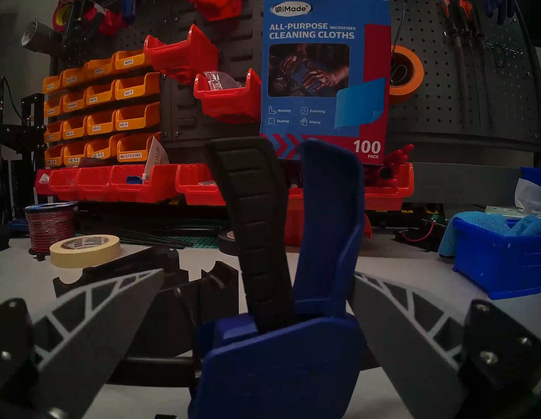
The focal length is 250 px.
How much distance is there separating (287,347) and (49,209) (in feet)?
1.586

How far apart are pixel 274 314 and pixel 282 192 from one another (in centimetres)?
4.8

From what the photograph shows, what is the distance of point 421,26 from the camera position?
18.15 inches

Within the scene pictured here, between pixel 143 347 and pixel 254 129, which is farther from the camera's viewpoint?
pixel 254 129

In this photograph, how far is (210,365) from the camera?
79 millimetres

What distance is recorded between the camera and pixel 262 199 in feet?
0.293

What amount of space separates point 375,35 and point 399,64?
0.201 meters

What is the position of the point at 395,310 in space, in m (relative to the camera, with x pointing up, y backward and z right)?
(-0.030, -0.070, 0.037)

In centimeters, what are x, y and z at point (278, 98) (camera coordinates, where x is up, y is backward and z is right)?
(15.8, -34.2, 1.2)

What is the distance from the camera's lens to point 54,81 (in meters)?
0.557

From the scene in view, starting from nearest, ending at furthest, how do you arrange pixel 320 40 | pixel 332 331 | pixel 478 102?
pixel 332 331, pixel 320 40, pixel 478 102

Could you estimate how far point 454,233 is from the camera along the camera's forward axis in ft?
1.115

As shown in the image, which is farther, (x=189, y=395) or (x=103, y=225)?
(x=103, y=225)

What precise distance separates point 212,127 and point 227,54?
6.97 inches

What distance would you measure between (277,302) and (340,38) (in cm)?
35.8

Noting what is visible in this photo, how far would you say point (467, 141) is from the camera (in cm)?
48.7

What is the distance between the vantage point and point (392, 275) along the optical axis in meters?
0.332

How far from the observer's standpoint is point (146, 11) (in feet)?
1.818

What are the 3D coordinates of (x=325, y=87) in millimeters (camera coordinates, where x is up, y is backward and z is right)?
(167, -328, 78)

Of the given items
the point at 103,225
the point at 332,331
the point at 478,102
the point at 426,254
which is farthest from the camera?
the point at 103,225

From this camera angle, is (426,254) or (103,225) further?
(103,225)

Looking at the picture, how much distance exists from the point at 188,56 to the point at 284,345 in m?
0.496

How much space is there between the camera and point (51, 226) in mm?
365
